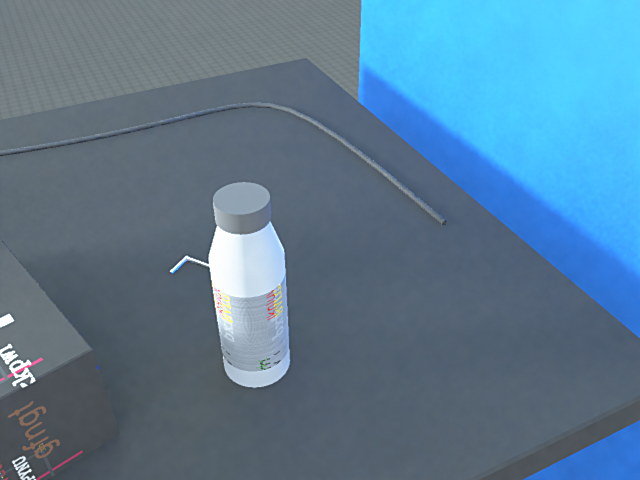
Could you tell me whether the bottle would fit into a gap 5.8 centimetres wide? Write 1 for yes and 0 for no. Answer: 1
